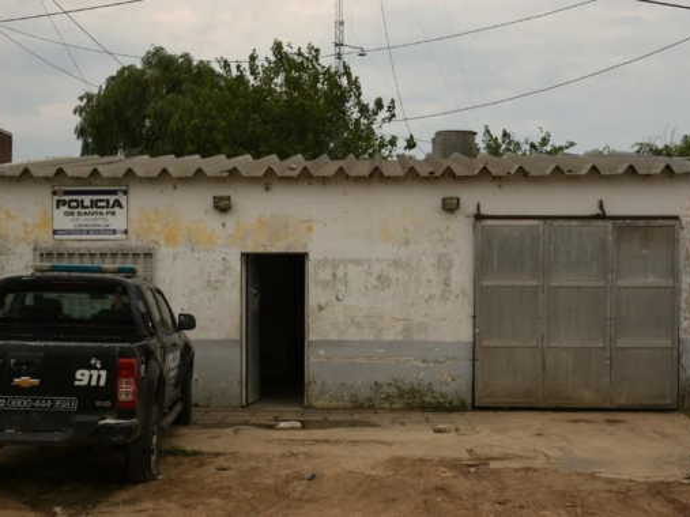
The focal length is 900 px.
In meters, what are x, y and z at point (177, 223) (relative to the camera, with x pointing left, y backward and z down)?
(2.35, -12.48, -0.49)

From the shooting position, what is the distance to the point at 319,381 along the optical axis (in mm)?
12496

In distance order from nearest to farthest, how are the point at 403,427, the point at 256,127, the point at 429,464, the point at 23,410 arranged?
the point at 23,410 → the point at 429,464 → the point at 403,427 → the point at 256,127

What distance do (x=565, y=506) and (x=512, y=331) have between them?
5214mm

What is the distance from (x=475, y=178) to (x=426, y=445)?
13.5 feet

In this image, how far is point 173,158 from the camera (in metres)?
15.1

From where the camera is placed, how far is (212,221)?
40.9 feet

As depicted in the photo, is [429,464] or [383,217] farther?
[383,217]

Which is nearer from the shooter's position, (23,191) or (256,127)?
(23,191)

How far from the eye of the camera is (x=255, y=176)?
12.3 metres

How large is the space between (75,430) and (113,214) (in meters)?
5.90

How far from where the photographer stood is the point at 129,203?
40.8 feet

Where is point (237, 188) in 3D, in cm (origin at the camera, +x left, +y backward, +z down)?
(150, -1245, -98)

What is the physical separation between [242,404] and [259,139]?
740 inches

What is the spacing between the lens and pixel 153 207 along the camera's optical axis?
1246cm

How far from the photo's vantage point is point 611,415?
1219 centimetres

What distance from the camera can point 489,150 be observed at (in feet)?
126

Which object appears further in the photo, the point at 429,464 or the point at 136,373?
the point at 429,464

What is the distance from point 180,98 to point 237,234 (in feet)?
77.9

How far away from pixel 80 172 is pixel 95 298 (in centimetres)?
429

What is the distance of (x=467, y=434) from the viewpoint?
34.7ft

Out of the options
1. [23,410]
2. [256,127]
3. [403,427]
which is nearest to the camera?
[23,410]

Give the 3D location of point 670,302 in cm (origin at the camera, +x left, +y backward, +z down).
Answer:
(-442, -1241, 60)
